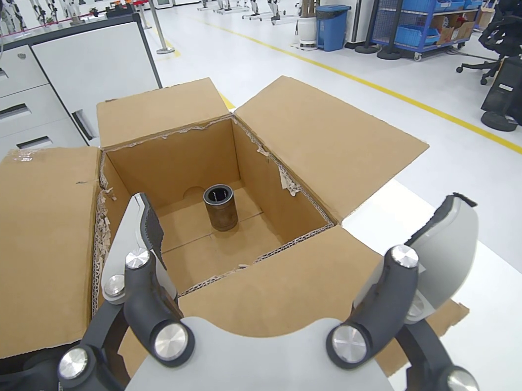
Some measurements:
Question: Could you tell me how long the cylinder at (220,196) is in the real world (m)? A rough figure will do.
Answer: 0.08 metres

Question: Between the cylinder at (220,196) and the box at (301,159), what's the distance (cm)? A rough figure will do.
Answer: 19 centimetres

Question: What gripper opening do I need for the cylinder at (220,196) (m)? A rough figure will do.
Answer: 0.05 metres

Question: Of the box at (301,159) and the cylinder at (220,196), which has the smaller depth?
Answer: The box

